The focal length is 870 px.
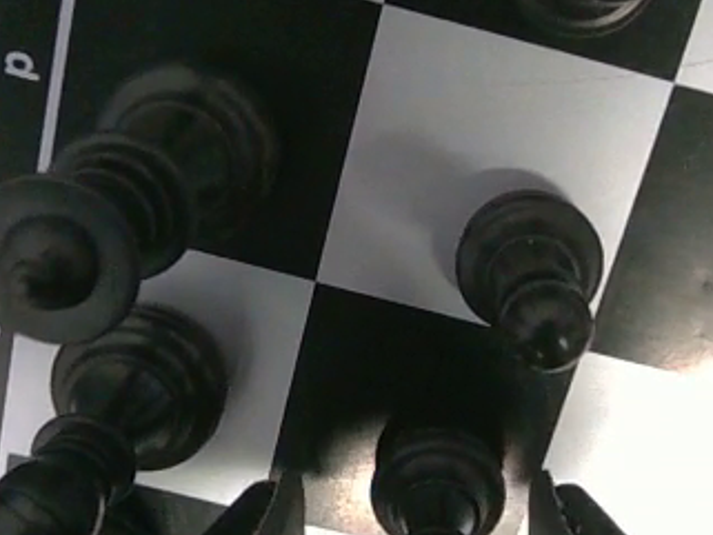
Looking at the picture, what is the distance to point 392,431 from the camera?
0.343 feet

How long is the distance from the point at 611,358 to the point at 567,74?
0.108 feet

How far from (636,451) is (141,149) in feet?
0.22

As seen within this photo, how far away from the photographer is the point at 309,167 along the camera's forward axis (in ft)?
0.31

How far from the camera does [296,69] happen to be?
0.302ft

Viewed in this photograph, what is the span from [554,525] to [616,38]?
0.05 metres

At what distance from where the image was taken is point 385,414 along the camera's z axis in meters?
0.10

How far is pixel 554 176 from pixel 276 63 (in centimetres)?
3.2

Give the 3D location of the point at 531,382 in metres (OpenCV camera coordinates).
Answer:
(0.020, 0.013, 0.101)

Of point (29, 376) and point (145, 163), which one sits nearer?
point (145, 163)

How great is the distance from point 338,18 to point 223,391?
4.4cm

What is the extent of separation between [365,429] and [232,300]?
0.072 feet

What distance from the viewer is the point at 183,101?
0.282 ft

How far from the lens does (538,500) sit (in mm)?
92

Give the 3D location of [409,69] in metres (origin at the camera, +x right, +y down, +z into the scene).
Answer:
(0.006, -0.021, 0.091)

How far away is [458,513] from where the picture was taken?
0.316 feet

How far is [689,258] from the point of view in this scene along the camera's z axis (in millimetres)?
94

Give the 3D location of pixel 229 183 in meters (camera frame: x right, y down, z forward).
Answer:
(-0.012, -0.008, 0.087)

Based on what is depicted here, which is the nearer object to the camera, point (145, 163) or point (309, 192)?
point (145, 163)

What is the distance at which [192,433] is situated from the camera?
99mm

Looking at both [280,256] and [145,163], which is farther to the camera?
[280,256]
